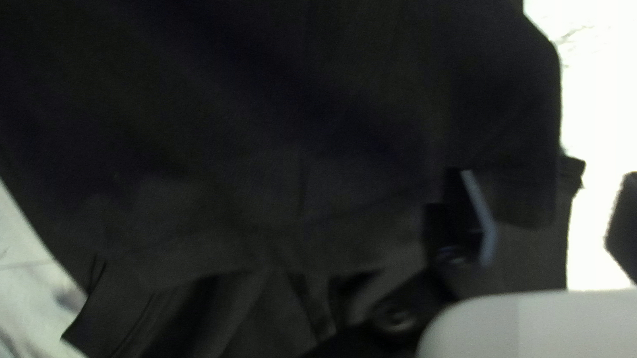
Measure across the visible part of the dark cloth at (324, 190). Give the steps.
Actual size ≈ 23.5 cm
Edges: (10, 190), (556, 190)
Size in the image = 556 − 10 = 546 px
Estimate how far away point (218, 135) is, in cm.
17.1
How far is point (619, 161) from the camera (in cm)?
19.5
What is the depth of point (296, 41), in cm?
16.1
